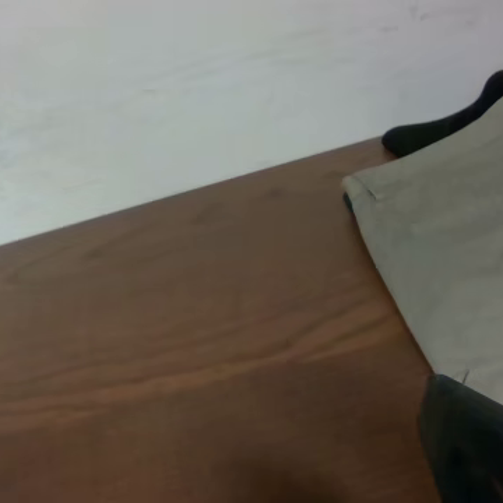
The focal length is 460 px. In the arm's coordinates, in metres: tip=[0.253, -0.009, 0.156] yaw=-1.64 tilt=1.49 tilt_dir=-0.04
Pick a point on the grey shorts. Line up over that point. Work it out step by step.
Grey shorts: at (499, 215)
Where the gripper would land: below the picture
Offset right in the picture ≈ 0.193 m
Offset up in the picture ≈ 0.234 m
Picture right, in the arm's axes = (cos(yaw), sin(yaw)) = (cos(-1.64), sin(-1.64)) = (-0.069, -0.998)
Picture up, in the arm's axes = (-sin(yaw), cos(yaw)) = (0.998, -0.069)
Move = offset right × picture right + offset up × picture up = 0.193 × (-0.069, -0.998) + 0.234 × (0.998, -0.069) = (0.220, -0.209) m
New position = tip + move = (0.253, -0.009) + (0.220, -0.209) = (0.473, -0.218) m
Distance to move = √(0.220² + (-0.209)²) = 0.303 m
Lined up already (within 0.02 m)? 0.303 ≥ 0.02, so no
